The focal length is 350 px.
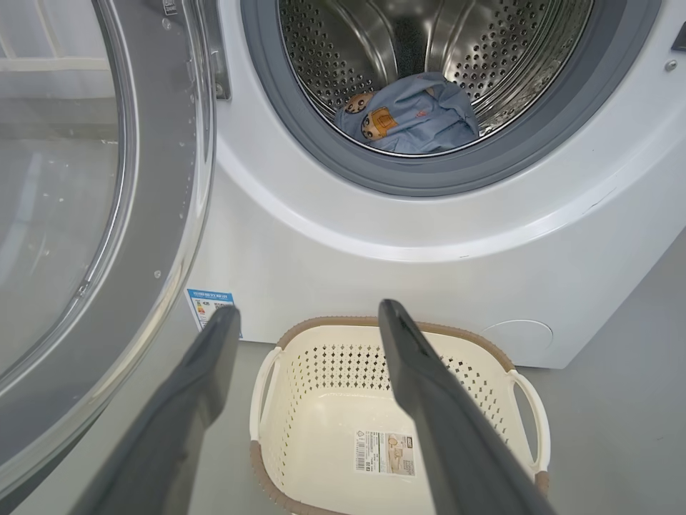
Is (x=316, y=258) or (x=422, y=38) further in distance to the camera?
(x=422, y=38)

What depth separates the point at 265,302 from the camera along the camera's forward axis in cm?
47.7

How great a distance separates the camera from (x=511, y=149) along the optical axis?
13.08 inches

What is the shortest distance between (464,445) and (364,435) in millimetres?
458

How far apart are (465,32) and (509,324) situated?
1.483 feet

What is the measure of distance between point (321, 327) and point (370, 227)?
145 millimetres

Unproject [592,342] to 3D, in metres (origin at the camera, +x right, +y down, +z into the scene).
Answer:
(0.408, 0.140, 0.598)

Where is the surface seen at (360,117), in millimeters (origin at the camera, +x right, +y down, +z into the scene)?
(23, -188, 467)

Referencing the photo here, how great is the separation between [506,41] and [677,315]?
571 millimetres

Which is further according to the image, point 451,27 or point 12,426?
point 451,27

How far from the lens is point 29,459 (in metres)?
0.11

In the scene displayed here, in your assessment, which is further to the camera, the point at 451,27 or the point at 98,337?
the point at 451,27

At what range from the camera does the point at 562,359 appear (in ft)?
1.73

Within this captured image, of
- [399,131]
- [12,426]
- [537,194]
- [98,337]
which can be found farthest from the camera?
[399,131]

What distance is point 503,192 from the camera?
0.36m

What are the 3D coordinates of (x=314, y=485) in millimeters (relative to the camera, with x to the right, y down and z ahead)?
(-35, 279, 428)

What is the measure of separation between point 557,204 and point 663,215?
9.7 cm

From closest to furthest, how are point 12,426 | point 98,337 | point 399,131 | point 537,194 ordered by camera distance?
point 12,426, point 98,337, point 537,194, point 399,131

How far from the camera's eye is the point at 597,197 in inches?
13.61

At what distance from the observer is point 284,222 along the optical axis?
0.38m

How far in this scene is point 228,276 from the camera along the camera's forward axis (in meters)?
0.45

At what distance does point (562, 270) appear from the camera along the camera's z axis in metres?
0.41

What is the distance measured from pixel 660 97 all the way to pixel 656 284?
1.885 ft
